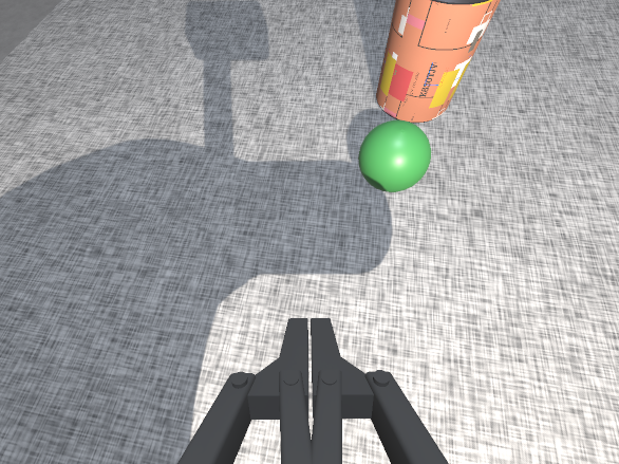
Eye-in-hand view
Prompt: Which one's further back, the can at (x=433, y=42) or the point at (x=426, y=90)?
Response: the point at (x=426, y=90)

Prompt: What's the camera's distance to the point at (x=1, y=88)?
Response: 331 mm

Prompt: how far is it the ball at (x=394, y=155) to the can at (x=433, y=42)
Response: 93 mm

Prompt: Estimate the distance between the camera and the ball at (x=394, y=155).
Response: 207 mm

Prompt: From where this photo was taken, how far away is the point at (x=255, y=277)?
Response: 221 mm

